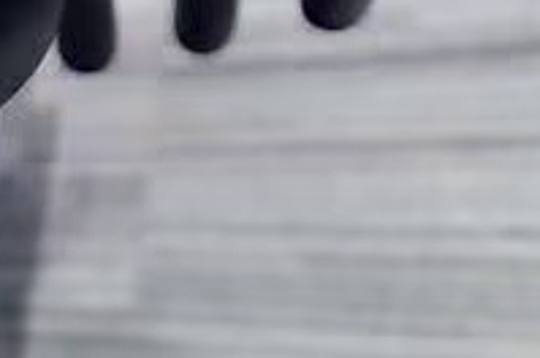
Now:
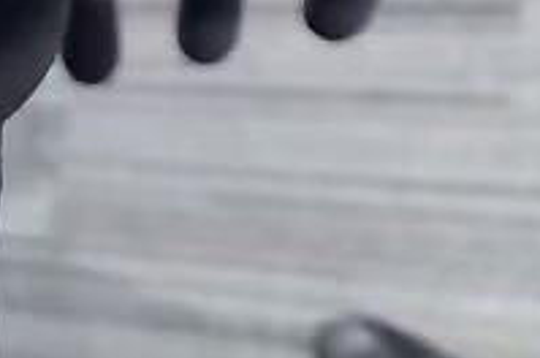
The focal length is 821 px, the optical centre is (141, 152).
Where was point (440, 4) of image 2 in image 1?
[533, 42]
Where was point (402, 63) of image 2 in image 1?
[499, 107]
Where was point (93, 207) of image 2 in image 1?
[180, 274]
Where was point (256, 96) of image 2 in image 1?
[343, 150]
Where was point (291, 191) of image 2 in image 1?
[391, 246]
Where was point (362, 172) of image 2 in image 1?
[466, 222]
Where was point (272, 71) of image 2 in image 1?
[356, 123]
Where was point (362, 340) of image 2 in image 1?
out of view
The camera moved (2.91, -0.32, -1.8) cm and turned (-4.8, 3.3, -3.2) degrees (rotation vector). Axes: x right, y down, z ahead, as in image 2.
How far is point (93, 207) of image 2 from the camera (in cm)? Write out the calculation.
Same point in image 1: (180, 274)
Lens distortion: small
Without the rotation = (180, 274) rotated by (4.8, -3.3, 3.2) degrees = (128, 205)
Disparity in x = 128 − 93 = 35 px
Pixels from centre = 128 − 141 = -13 px
Depth = (focal length × move right − pixels from centre × move ahead) / disparity = (821 × 2.91 − (-13) × (-1.8)) / 35 = (2389.11 − 23.4) / 35 = 2365.71 / 35 = 67.6 cm
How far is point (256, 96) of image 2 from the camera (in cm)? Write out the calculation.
Same point in image 1: (343, 150)
Lens distortion: small
Without the rotation = (343, 150) rotated by (4.8, -3.3, 3.2) degrees = (296, 91)
Disparity in x = 296 − 256 = 40 px
Pixels from centre = 296 − 141 = 155 px
Depth = (focal length × move right − pixels from centre × move ahead) / disparity = (821 × 2.91 − 155 × (-1.8)) / 40 = (2389.11 − (-279)) / 40 = 2668.11 / 40 = 66.7 cm
